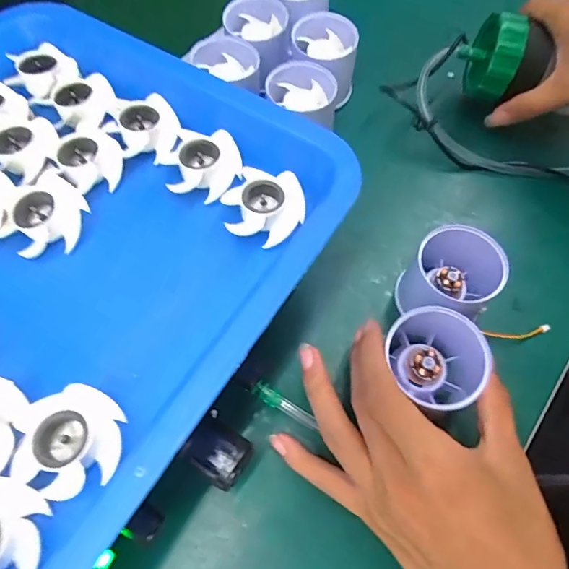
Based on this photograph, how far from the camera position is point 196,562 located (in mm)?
238

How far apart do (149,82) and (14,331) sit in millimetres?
169

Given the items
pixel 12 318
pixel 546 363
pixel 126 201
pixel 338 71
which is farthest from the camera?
pixel 338 71

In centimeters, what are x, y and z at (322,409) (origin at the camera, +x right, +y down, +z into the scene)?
(2.0, 6.6, 23.8)

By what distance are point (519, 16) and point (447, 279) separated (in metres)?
0.205

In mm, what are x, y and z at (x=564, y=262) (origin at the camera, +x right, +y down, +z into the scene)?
(201, -16, 323)

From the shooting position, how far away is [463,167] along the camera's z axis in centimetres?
35.4

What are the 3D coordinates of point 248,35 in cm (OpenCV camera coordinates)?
(-2.9, -20.3, 36.8)

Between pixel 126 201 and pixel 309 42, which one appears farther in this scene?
pixel 309 42

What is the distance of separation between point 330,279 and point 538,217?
17.1 centimetres

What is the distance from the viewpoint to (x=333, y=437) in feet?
0.760

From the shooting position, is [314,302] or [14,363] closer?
[14,363]

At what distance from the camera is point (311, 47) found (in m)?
0.368

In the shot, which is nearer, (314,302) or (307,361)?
(307,361)

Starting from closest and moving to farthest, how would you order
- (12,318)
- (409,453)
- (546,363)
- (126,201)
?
(409,453), (12,318), (126,201), (546,363)

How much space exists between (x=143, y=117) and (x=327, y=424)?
0.207 metres

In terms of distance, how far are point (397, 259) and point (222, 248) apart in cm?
13.4

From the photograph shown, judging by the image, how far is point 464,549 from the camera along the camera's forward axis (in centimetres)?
19.5

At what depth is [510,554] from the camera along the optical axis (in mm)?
193

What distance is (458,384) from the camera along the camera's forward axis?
0.852 ft

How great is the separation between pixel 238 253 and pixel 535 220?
238mm

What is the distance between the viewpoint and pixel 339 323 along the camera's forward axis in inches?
11.64

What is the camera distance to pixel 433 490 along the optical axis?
197 millimetres
